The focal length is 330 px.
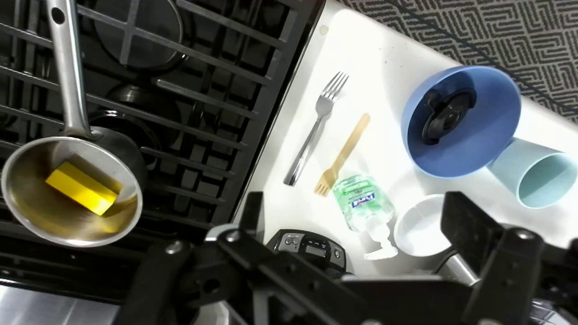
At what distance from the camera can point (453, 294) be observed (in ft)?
0.295

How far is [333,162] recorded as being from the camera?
1.804 feet

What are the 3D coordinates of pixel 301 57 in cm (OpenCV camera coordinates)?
(1.5, -15.5, 47.5)

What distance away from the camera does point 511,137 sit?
0.503 m

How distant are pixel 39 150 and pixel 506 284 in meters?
0.494

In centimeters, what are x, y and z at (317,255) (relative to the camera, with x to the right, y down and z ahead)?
(4.7, 16.3, 59.5)

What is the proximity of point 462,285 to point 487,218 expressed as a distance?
0.157 feet

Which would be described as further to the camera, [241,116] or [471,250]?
[241,116]

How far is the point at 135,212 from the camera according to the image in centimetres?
44.1

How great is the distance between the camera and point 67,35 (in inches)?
12.26

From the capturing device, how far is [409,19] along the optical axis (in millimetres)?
1394

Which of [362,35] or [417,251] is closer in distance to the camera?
[362,35]

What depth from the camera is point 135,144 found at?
483 millimetres

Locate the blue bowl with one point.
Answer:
(485, 122)

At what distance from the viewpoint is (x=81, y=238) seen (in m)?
0.435

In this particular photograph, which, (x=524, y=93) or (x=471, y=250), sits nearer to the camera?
(x=471, y=250)

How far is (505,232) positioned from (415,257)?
0.597 m

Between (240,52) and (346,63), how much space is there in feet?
0.502
